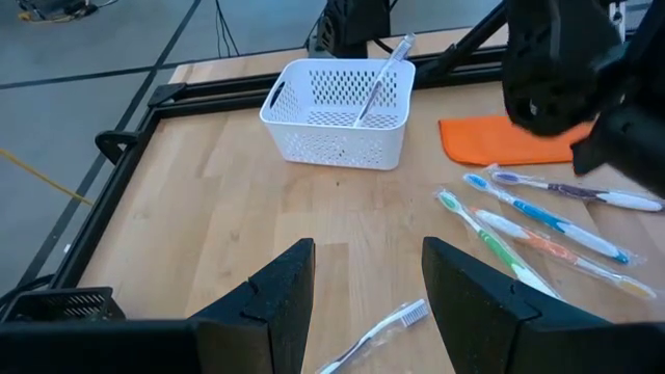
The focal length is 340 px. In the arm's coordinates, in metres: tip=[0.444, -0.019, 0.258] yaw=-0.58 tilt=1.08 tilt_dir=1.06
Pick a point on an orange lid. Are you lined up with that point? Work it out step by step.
Orange lid: at (509, 140)
Going straight down, the gripper lands: below the image
Gap right in the image ≈ 0.201 m
Gap up in the image ≈ 0.299 m
Image right, in the arm's axes = (cos(yaw), sin(yaw)) = (cos(-0.58), sin(-0.58)) = (0.836, -0.548)
Image up, in the arm's axes = (-sin(yaw), cos(yaw)) = (0.548, 0.836)
Move = gap right · image right + gap up · image up = 0.201 · (0.836, -0.548) + 0.299 · (0.548, 0.836) = (0.332, 0.140) m
Goal = tip + move = (0.444, -0.019) + (0.332, 0.140) = (0.776, 0.121) m
Length of the move = √(0.332² + 0.140²) = 0.360 m
Lined up (within 0.02 m)? 0.360 ≥ 0.02, so no
